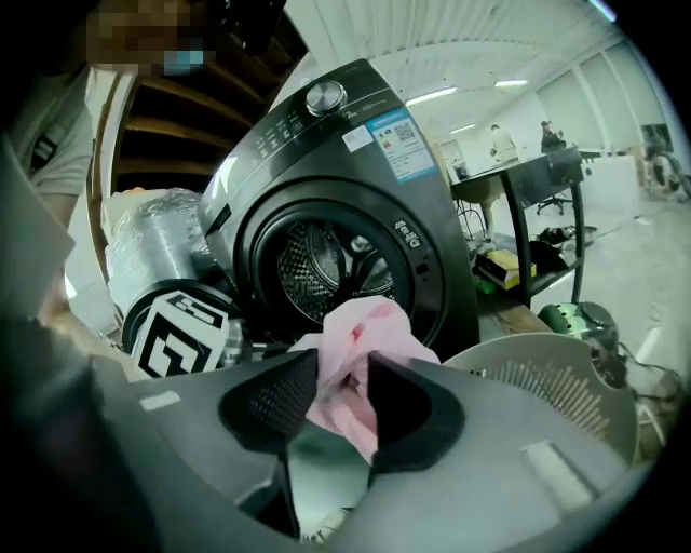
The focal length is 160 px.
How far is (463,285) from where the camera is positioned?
0.835 ft

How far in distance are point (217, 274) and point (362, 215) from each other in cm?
58.2

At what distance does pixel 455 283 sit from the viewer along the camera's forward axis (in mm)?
256

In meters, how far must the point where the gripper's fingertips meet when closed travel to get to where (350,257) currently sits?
0.685

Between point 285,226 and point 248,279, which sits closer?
point 285,226

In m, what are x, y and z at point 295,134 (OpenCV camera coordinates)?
(-0.085, -0.235, 0.222)

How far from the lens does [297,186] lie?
265mm

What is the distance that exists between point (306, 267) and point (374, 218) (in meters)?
0.595

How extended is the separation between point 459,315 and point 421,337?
90mm

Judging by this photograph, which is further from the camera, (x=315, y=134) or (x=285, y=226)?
(x=285, y=226)

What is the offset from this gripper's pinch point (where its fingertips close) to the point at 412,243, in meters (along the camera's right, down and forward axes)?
(0.119, -0.101, 0.150)

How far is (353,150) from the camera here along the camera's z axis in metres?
0.214

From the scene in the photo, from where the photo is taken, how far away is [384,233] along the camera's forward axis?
26.4cm

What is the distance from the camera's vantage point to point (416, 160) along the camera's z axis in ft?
0.660

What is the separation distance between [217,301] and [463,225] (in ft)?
4.490

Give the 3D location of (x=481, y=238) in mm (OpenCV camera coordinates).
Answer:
(864, -218, 852)

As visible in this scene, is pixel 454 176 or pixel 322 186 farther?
pixel 454 176

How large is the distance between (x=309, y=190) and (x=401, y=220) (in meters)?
0.165

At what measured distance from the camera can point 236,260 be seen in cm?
36.9

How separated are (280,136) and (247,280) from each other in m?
0.341

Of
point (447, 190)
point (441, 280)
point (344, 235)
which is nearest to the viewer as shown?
point (447, 190)

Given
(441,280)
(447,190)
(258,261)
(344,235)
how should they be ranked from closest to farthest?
(447,190), (441,280), (258,261), (344,235)

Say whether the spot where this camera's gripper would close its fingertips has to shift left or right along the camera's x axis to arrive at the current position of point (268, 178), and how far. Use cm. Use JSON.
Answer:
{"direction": "left", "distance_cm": 13.7}

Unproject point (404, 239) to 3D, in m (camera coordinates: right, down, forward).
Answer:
(0.097, -0.055, 0.258)

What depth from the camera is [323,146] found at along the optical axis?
221 millimetres

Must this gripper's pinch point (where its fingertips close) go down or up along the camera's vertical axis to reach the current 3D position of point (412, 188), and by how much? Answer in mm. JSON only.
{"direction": "up", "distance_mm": 178}

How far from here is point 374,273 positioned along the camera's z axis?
2.512ft
